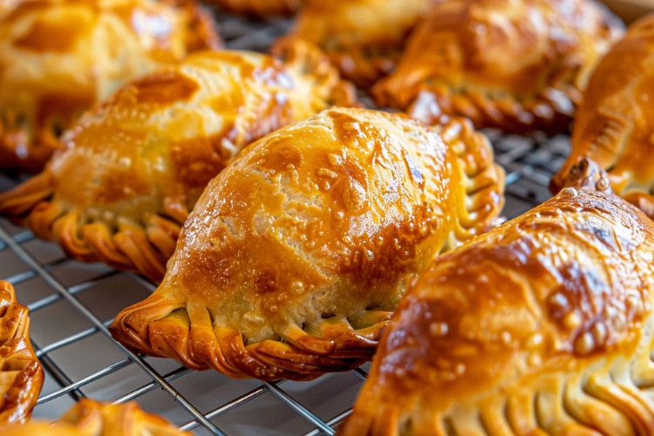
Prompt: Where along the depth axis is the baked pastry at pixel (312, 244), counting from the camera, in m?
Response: around 0.344 m

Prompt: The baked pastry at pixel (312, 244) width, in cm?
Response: around 6.7 cm

